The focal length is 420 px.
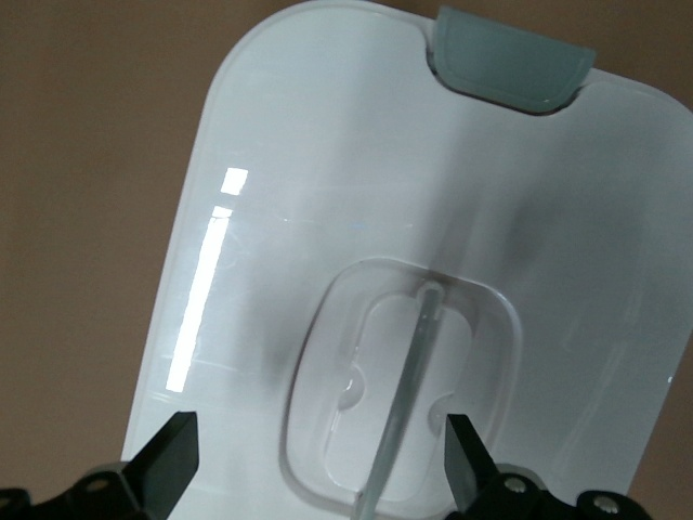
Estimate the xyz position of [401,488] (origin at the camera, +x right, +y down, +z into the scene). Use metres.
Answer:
(0.026, 0.113, 0.212)

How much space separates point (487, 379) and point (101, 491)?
16.1cm

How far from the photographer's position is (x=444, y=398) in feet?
0.668

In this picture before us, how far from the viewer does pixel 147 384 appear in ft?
0.661

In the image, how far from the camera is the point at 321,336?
19.9cm

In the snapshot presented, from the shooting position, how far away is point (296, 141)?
0.187 metres

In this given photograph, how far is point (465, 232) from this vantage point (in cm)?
18.8

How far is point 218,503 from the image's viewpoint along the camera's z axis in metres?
0.208

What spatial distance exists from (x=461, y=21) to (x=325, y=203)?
0.094 m

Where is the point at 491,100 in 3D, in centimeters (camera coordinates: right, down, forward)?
(6.0, -7.0, 17.7)

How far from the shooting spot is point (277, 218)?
18.9cm

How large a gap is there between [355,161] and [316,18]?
0.061 metres

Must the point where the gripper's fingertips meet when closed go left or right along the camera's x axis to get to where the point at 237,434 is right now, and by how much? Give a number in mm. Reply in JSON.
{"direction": "left", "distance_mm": 44}

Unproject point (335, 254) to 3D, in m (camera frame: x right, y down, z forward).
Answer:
(-0.007, -0.005, 0.194)

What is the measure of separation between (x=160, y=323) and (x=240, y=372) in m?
0.044

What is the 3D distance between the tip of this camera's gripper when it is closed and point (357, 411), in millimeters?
43

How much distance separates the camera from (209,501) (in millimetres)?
208

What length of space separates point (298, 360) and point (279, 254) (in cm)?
5.2

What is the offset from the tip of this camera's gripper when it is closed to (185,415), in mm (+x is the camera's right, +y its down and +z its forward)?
(-46, -10, -21)

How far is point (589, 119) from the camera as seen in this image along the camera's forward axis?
18.1 cm

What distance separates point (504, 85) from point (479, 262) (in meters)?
0.076

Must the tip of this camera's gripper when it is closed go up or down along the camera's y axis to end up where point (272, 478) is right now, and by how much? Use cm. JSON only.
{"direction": "down", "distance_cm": 4.4}
